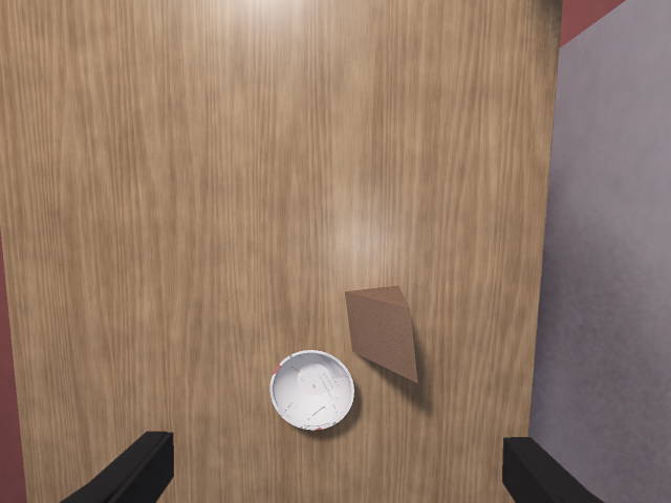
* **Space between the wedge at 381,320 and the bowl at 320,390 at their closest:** 2.6 centimetres
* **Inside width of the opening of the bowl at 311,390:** 9.9 centimetres
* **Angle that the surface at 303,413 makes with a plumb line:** 41 degrees
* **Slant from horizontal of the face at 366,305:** 57 degrees
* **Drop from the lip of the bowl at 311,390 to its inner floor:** 3.1 centimetres
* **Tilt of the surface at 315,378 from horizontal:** 0 degrees
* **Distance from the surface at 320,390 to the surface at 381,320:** 14.9 centimetres
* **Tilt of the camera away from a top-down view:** 8 degrees
